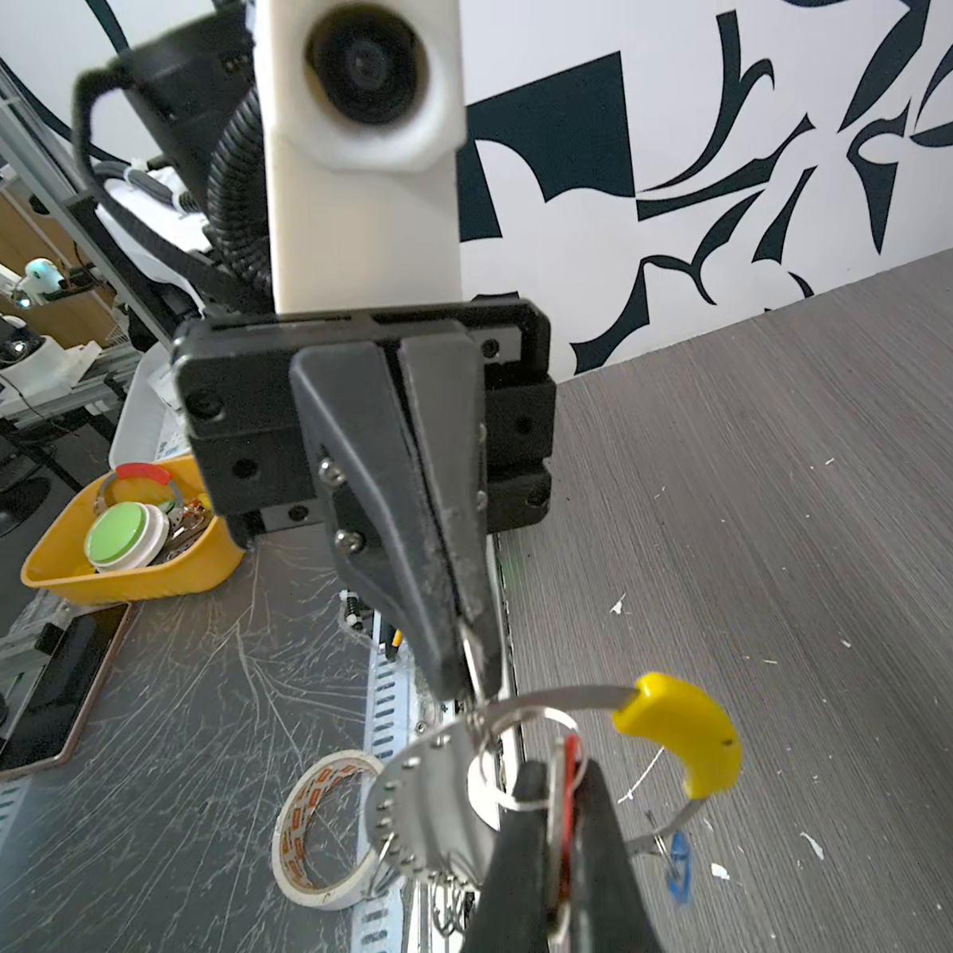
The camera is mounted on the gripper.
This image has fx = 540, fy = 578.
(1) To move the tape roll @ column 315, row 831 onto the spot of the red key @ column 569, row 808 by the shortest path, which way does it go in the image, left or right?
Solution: right
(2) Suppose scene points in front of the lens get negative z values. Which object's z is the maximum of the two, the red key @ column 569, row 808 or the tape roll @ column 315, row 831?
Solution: the red key
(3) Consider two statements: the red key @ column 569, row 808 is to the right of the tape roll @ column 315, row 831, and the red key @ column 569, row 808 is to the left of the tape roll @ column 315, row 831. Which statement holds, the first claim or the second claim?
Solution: the first claim
